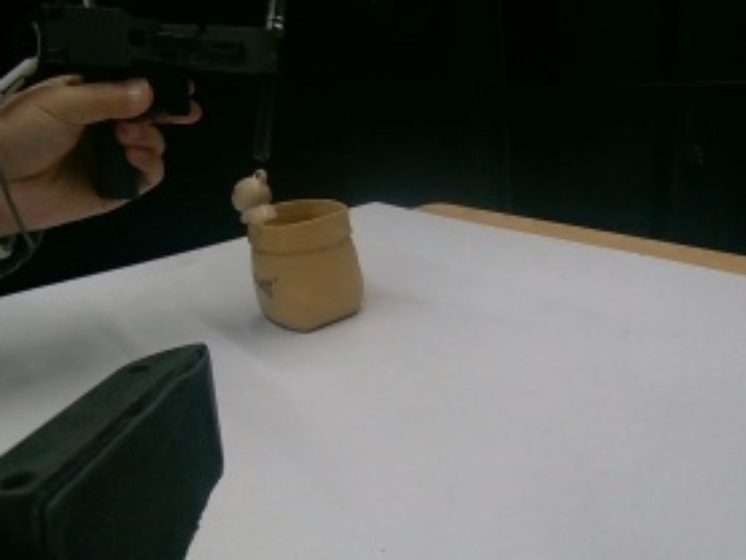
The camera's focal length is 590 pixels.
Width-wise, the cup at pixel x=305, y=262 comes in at 3 inches.
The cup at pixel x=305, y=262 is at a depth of 15 inches.
